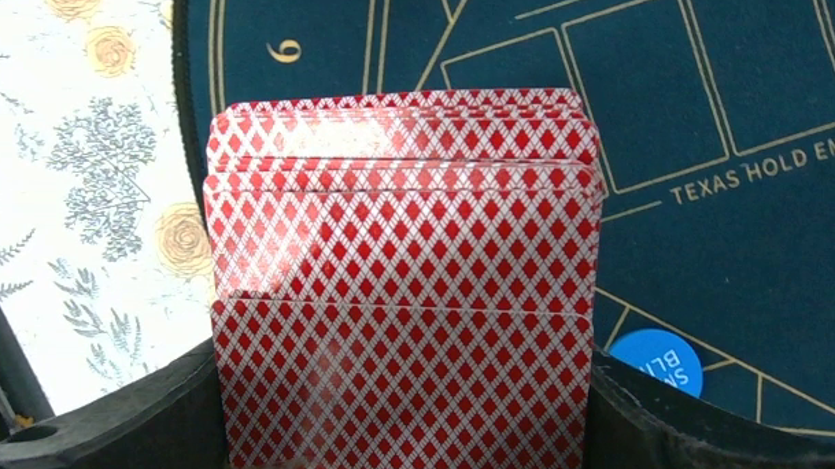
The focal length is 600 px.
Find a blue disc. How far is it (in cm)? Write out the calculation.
Position in the image: (656, 351)
Opposite edges: (626, 336), (702, 374)
Apparent size = sqrt((702 - 626)**2 + (374 - 336)**2) = 85 px
True size ~ 4.2 cm
Depth = focal length * true size / apparent size = 600 * 4.2 / 85 = 29.6 cm
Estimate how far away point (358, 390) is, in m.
0.10
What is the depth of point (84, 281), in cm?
31.2
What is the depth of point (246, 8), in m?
0.30
